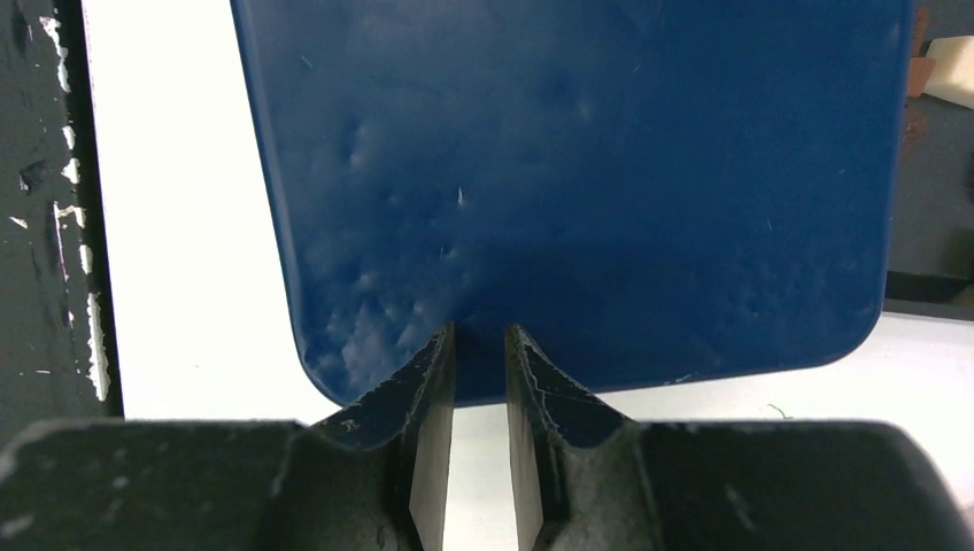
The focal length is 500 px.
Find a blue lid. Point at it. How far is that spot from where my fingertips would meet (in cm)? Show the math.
Where the fingertips would meet: at (479, 333), depth ≈ 15.0 cm
Blue lid: at (589, 171), depth ≈ 14.5 cm
Forward = object depth - fingertip depth = 14.5 - 15.0 = -0.5 cm
Right of the fingertips ≈ 3.2 cm
Down from the fingertips ≈ -4.8 cm
Distance = sqrt(forward^2 + right^2 + down^2) = sqrt((-0.5)^2 + 3.2^2 + (-4.8)^2) = 5.8 cm
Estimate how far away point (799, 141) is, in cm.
14.8
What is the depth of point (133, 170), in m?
0.188
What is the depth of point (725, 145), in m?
0.146
